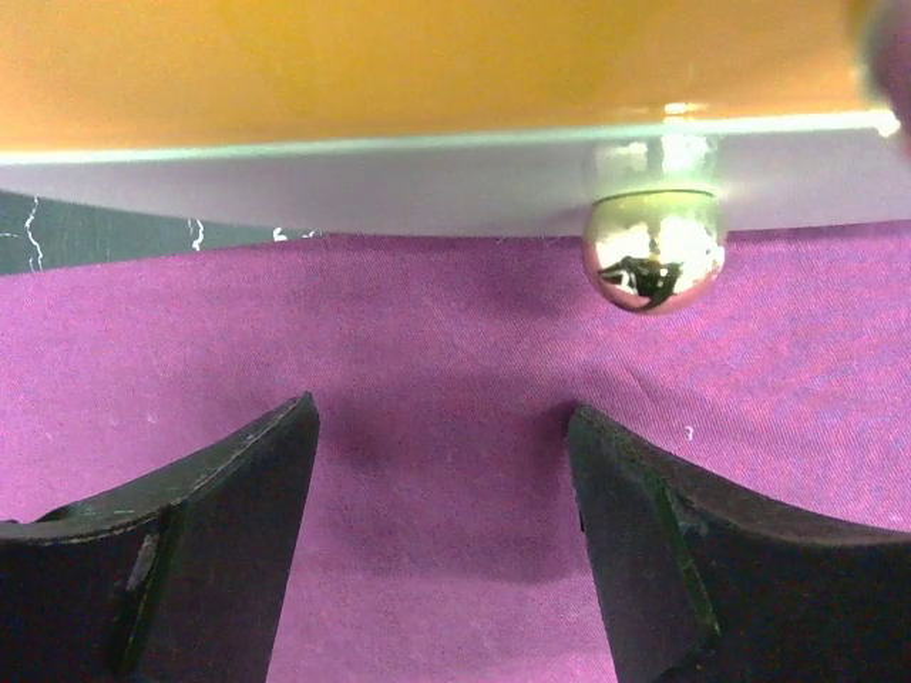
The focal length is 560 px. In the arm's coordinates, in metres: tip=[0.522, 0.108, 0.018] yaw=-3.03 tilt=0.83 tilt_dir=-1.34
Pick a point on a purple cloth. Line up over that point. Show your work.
Purple cloth: pixel (444, 355)
Where the gripper would land: (442, 411)
Gap right in the image: about 0.001 m
Gap up in the image: about 0.016 m
Image right, in the arm's axes = (cos(yaw), sin(yaw)) = (cos(-3.03), sin(-3.03)) = (-0.994, -0.111)
Image up, in the arm's axes = (-sin(yaw), cos(yaw)) = (0.111, -0.994)
Move = gap right * image right + gap up * image up = 0.001 * (-0.994, -0.111) + 0.016 * (0.111, -0.994) = (0.001, -0.016) m
New position = tip + move = (0.522, 0.108) + (0.001, -0.016) = (0.523, 0.092) m
Distance to move = sqrt(0.001^2 + (-0.016)^2) = 0.016 m
Lined up already (within 0.02 m)? 0.016 < 0.02, so yes
